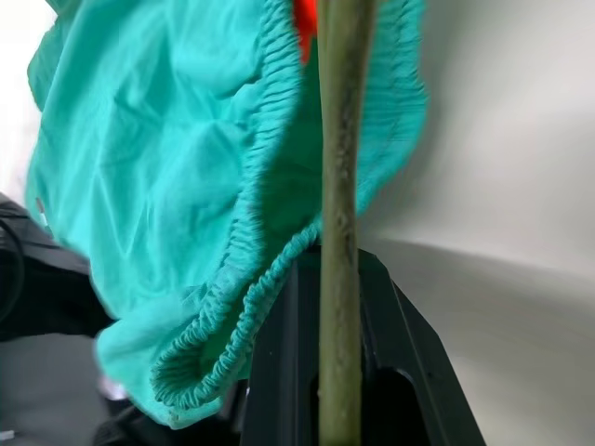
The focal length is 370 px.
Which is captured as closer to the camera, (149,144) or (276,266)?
(276,266)

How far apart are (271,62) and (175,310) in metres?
0.075

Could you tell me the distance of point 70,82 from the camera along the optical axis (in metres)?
0.211

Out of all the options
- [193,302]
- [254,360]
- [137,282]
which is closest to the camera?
[254,360]

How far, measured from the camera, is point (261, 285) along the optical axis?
8.0 centimetres

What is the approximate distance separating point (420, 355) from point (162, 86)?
0.152 metres

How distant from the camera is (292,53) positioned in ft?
0.263

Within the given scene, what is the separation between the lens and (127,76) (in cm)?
16.9

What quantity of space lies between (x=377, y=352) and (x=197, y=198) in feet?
0.270

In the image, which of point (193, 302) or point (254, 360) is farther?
point (193, 302)

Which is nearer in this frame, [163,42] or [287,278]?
[287,278]

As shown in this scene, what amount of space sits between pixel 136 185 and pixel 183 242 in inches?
2.24

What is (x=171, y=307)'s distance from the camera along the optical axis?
4.47 inches

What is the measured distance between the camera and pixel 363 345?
0.063 m

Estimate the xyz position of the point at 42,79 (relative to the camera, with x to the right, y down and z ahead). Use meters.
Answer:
(-0.168, -0.096, 0.241)

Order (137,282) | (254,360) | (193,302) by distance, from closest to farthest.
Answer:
(254,360) < (193,302) < (137,282)

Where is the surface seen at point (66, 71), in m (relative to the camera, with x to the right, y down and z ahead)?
(-0.131, -0.088, 0.208)

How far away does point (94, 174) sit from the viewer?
0.576ft

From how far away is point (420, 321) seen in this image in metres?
0.067

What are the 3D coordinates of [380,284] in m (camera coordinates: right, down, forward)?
(0.017, 0.012, 0.071)

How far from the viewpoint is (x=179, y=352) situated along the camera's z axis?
0.335ft

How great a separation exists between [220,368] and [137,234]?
0.307 feet
